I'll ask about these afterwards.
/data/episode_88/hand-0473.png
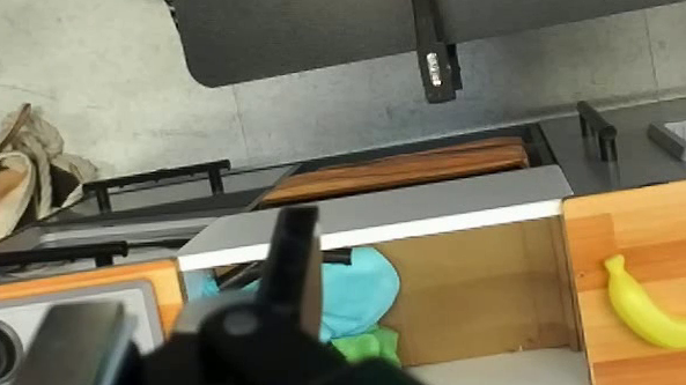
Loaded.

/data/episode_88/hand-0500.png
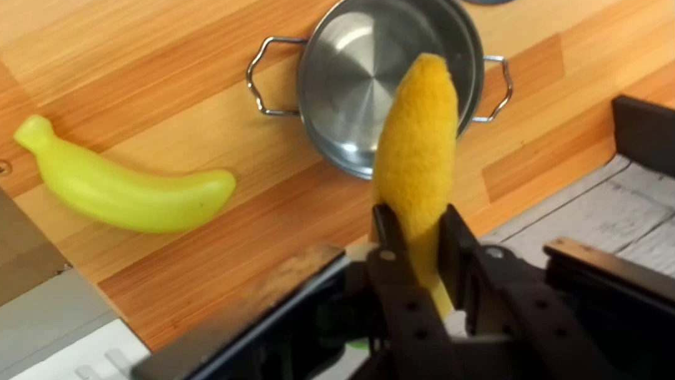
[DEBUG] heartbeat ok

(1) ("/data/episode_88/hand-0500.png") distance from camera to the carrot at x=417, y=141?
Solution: 16 cm
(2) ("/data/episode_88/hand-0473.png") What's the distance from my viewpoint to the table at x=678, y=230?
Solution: 66 cm
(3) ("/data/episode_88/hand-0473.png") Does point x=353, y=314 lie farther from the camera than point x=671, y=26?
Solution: No
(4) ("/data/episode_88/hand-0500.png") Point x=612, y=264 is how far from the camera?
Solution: 12 cm
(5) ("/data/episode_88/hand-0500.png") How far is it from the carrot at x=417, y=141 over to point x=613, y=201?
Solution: 22 cm
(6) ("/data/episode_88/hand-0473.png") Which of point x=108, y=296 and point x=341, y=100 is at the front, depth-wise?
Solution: Point x=108, y=296
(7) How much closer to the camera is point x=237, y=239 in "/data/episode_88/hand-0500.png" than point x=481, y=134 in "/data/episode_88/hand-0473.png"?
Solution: 99 cm
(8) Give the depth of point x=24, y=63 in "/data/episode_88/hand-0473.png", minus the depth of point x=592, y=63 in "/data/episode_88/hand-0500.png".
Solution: 112 cm
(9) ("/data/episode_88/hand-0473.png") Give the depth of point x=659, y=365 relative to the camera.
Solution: 68 cm
